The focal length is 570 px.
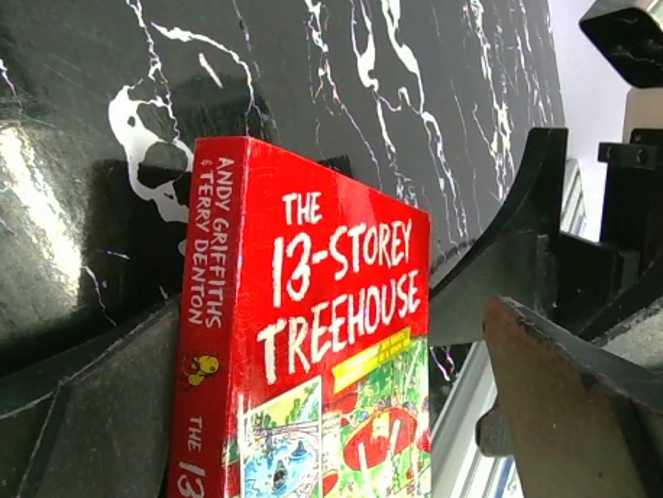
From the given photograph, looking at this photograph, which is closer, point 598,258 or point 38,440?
point 38,440

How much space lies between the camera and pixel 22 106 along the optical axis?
0.120 m

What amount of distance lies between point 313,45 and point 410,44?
93 mm

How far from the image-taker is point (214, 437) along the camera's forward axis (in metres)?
0.123

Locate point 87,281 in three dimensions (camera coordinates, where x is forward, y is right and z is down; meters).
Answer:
(0.131, -0.056, 0.007)

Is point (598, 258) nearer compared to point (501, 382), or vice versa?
point (501, 382)

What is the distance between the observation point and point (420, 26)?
11.78 inches

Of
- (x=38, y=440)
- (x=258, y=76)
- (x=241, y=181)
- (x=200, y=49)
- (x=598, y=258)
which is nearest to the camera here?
(x=38, y=440)

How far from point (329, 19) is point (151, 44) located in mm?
95

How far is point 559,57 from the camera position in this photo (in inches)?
24.33

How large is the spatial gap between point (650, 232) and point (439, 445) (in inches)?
5.84

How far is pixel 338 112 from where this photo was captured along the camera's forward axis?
226 millimetres

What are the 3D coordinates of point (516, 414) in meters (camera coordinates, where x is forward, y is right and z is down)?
(0.129, 0.043, 0.038)

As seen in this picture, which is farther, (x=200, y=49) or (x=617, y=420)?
(x=200, y=49)

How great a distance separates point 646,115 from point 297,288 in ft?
0.566

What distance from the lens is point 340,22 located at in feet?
0.754

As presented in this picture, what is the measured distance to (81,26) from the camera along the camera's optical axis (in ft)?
0.435

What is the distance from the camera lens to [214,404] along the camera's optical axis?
124 millimetres

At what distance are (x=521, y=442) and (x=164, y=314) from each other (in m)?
0.086

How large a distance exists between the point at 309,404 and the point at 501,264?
140 mm

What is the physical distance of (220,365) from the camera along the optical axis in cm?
12.5

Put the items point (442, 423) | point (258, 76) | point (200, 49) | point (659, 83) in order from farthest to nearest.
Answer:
point (442, 423)
point (659, 83)
point (258, 76)
point (200, 49)

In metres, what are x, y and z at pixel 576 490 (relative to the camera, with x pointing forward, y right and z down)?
(0.096, 0.042, 0.042)
